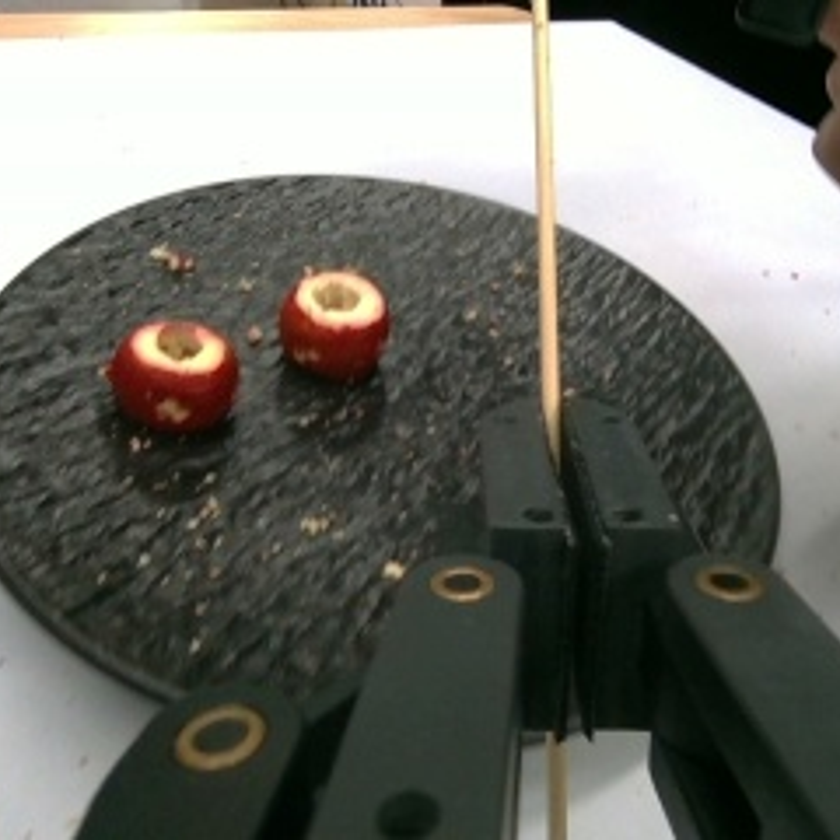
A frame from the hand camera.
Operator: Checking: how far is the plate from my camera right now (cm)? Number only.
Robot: 16.1
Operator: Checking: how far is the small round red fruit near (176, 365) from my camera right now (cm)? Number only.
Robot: 17.8
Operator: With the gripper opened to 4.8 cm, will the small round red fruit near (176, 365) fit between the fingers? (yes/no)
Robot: Yes.
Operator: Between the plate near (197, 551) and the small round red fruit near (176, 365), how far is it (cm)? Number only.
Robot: 4.6
